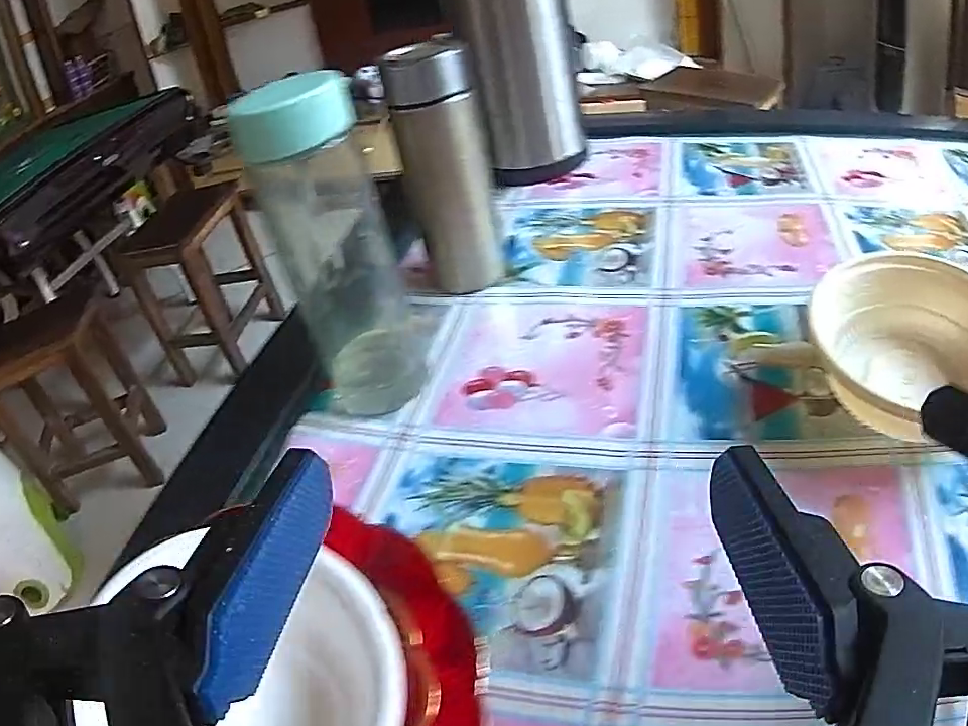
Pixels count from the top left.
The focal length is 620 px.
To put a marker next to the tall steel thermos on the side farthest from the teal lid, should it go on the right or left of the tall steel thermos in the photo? Right.
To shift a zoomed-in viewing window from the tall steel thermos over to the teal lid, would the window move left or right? Left.
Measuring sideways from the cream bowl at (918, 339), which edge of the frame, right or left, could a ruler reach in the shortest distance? Right.
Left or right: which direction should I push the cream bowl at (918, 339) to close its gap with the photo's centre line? Left.
